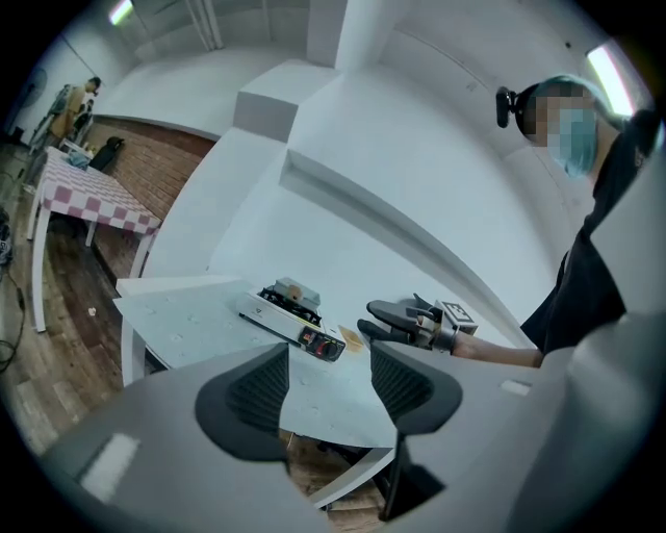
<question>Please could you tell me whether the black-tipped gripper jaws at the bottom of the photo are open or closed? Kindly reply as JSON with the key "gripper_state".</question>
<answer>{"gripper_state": "open"}</answer>
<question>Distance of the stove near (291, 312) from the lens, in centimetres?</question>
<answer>42.8 cm</answer>
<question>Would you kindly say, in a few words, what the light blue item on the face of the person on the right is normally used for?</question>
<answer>Covering the nose and mouth</answer>
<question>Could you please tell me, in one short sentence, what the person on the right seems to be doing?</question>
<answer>The person seems to be using a hand-held gripper at the table, near a small appliance.</answer>
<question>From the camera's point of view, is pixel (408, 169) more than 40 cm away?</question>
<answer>Yes</answer>
